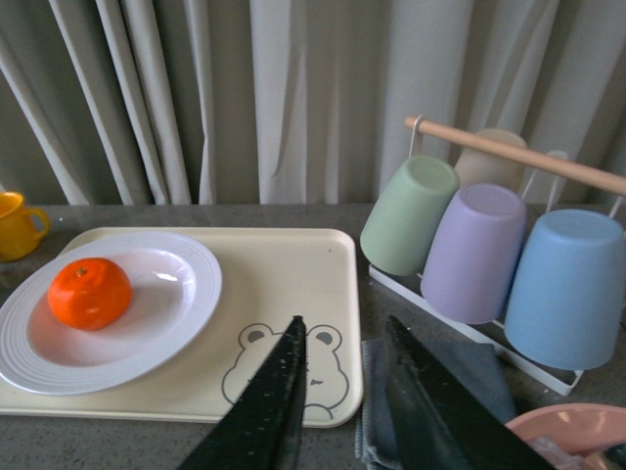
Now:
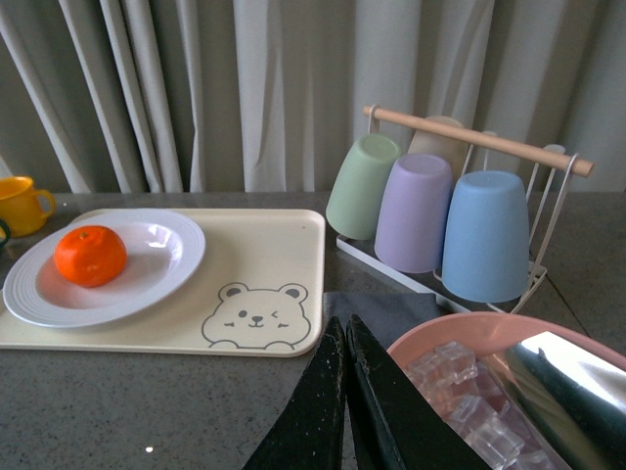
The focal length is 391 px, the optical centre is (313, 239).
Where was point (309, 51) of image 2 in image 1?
[337, 48]
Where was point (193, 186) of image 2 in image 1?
[202, 197]
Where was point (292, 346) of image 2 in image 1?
[330, 410]
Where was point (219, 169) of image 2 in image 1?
[231, 179]
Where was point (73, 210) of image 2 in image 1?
[71, 225]
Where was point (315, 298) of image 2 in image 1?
[351, 345]
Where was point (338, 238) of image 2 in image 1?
[372, 266]
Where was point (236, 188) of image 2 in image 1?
[250, 199]
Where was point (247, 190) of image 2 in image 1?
[263, 202]
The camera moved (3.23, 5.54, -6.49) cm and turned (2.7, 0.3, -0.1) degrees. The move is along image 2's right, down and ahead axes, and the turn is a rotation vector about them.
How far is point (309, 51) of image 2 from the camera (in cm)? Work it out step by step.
In image 1: (337, 48)
Lens distortion: small
Without the rotation = (337, 48) rotated by (-2.7, -0.3, 0.1) degrees = (335, 70)
Disparity in x = 335 - 309 = 26 px
Pixels from centre = 335 - 313 = 22 px
Depth = (focal length * move right - pixels from centre * move ahead) / disparity = (391 * 3.23 - 22 * (-6.49)) / 26 = (1262.93 - (-142.78)) / 26 = 1405.71 / 26 = 54.1 cm
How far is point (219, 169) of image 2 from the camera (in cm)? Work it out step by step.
In image 1: (231, 179)
Lens distortion: small
Without the rotation = (231, 179) rotated by (-2.7, -0.3, 0.1) degrees = (229, 198)
Disparity in y = 198 - 169 = 29 px
Pixels from centre = 198 - 239 = -41 px
Depth = (focal length * move down - pixels from centre * move ahead) / disparity = (391 * 5.54 - (-41) * (-6.49)) / 29 = (2166.14 - 266.09) / 29 = 1900.05 / 29 = 65.5 cm
